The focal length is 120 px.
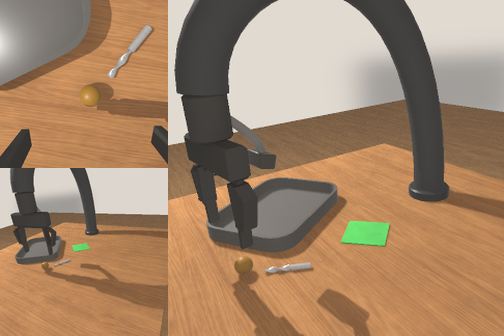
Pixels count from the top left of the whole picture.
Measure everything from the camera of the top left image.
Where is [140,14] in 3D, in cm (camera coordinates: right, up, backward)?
(6.7, 8.3, -14.7)

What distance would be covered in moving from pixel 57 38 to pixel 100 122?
13.7cm

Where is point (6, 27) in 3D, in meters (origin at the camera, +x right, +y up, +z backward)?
(-0.094, 0.068, -0.142)

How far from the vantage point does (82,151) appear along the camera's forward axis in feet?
0.677

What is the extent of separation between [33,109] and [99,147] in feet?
0.413

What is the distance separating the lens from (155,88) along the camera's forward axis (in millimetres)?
177

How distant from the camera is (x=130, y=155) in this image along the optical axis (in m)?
0.212

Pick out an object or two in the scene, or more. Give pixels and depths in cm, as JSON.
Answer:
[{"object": "ball", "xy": [90, 95], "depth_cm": 14.5}]

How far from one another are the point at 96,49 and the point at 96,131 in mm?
127

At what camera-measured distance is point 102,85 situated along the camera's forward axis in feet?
0.564

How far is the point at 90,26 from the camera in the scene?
149mm

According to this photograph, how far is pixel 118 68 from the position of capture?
0.166m

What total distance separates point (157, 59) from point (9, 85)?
206 millimetres

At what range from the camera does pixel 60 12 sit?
140 millimetres

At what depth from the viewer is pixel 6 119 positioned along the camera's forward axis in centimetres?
18.3
